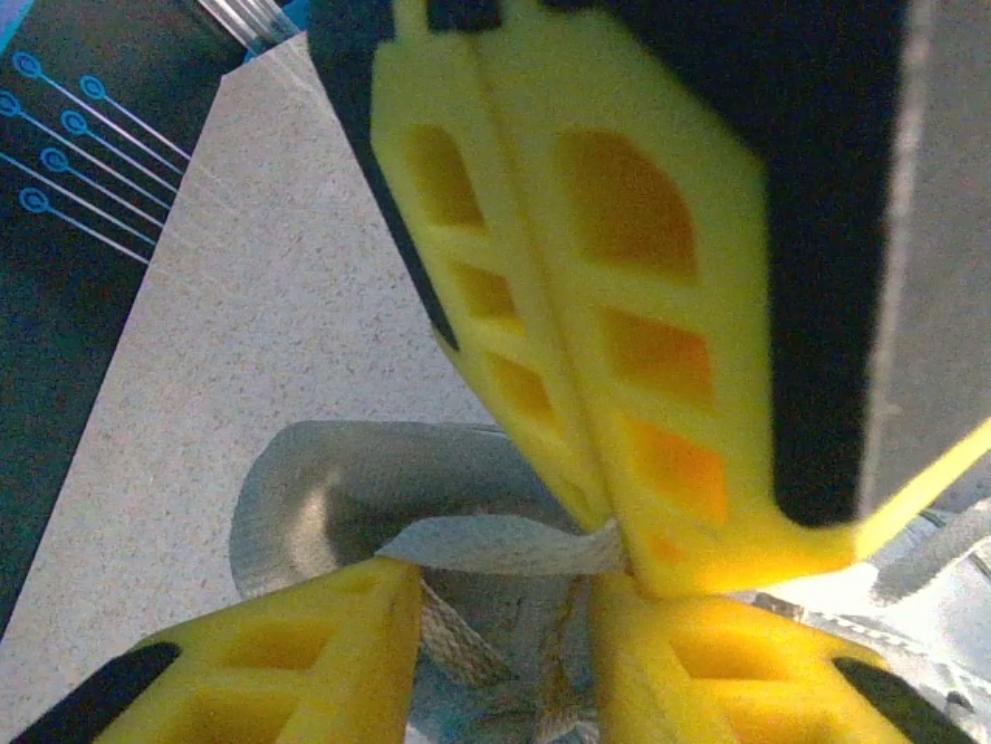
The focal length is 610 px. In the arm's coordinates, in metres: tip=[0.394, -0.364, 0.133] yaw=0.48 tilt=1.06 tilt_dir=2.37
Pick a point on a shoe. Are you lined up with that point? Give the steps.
Shoe: at (310, 496)
Spot straight below the gripper: (503, 592)
Gap right in the image: about -0.062 m
Gap up in the image: about 0.029 m
Image right, in the arm's axes = (cos(yaw), sin(yaw)) = (cos(0.48), sin(0.48)) = (0.887, 0.462)
Image up, in the arm's axes = (-sin(yaw), cos(yaw)) = (-0.462, 0.887)
Move = gap right * image right + gap up * image up = -0.062 * (0.887, 0.462) + 0.029 * (-0.462, 0.887) = (-0.068, -0.003) m
Target = tip + move = (0.394, -0.364) + (-0.068, -0.003) = (0.326, -0.367) m
Distance to move = sqrt((-0.068)^2 + (-0.003)^2) = 0.068 m
Lined up (within 0.02 m)? 0.068 >= 0.02, so no
